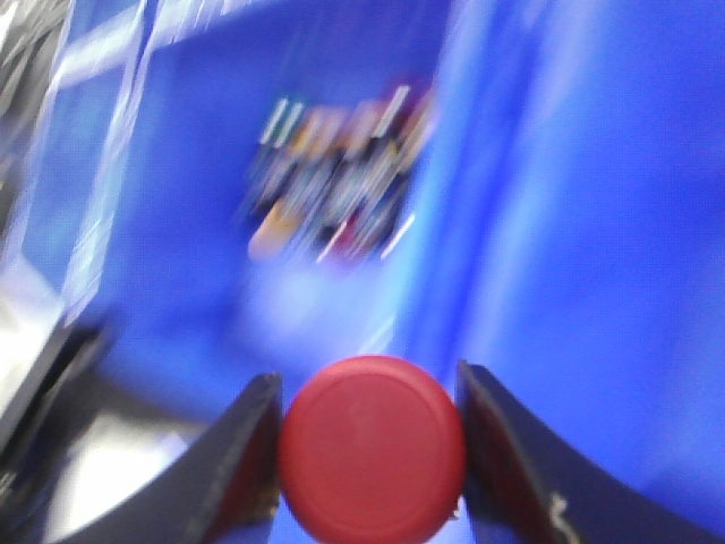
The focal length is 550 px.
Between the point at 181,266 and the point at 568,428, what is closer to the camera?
the point at 568,428

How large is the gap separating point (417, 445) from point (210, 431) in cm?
3.6

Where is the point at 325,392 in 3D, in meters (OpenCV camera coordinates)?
(-0.008, 0.025, 0.104)

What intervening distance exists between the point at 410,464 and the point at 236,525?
0.03 meters

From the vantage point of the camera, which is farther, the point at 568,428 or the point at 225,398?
the point at 225,398

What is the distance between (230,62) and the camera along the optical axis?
523 millimetres

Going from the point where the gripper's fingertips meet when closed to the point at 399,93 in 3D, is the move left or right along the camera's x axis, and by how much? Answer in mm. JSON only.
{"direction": "right", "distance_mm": 28}

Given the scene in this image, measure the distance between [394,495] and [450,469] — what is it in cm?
1.1

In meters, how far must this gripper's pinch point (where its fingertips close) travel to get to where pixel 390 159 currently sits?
0.38

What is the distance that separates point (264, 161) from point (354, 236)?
0.15 metres

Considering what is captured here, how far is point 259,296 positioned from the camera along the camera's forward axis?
0.56m

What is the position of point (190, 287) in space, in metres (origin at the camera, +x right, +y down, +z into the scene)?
(-0.181, 0.028, 0.572)

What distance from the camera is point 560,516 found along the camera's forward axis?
0.07 metres

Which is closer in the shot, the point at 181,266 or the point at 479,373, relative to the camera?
the point at 479,373

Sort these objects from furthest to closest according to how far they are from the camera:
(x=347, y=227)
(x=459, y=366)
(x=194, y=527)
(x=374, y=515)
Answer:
(x=347, y=227), (x=459, y=366), (x=374, y=515), (x=194, y=527)

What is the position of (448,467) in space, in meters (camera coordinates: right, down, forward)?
(0.014, 0.036, 0.098)

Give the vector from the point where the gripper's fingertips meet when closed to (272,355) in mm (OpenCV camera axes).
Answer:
(-91, 59, 413)

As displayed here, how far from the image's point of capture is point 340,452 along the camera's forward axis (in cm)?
9.9

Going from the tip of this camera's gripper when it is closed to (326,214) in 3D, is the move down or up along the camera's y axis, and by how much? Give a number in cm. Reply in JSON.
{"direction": "up", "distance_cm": 7.4}

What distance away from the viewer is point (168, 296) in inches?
22.17

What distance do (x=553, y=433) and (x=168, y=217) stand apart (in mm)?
538

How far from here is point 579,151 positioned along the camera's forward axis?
217mm

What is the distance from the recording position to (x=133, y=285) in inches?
21.60

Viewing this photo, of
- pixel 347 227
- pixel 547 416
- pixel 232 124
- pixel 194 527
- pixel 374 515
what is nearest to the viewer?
pixel 194 527

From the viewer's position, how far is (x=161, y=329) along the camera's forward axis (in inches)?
21.86

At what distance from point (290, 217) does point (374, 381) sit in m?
0.46

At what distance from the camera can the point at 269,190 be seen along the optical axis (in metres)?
0.57
